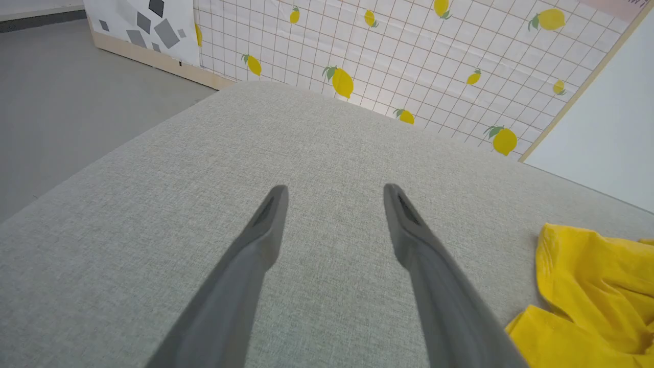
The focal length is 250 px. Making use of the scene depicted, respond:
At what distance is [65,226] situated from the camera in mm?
170

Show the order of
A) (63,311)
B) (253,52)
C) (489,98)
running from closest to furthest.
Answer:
(63,311)
(489,98)
(253,52)

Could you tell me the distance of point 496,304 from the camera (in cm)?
18.0

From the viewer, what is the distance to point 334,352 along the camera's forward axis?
0.142 metres

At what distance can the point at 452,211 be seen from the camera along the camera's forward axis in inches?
9.81

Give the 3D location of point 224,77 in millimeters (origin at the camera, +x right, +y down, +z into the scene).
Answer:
(-410, -397, 1016)

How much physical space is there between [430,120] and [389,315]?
0.844 meters

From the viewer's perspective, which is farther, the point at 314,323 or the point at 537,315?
the point at 537,315

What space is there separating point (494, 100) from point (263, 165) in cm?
84.2

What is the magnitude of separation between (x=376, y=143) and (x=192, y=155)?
210 mm

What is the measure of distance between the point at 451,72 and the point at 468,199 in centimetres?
66.3

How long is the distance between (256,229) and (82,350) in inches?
5.21

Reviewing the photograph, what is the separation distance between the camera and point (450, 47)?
73.9 centimetres

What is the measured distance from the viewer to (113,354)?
124 millimetres

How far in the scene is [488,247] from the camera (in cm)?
22.1

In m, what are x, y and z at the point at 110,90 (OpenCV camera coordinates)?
(-0.819, -0.323, 0.929)

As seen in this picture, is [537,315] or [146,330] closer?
[146,330]

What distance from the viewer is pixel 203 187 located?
217 mm

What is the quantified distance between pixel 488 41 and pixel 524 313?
789mm

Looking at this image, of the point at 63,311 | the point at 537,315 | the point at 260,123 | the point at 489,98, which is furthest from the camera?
the point at 489,98

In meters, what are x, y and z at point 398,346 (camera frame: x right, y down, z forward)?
(0.045, 0.105, 0.150)

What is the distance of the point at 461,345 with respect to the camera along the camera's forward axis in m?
0.060

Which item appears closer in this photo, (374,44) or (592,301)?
(592,301)
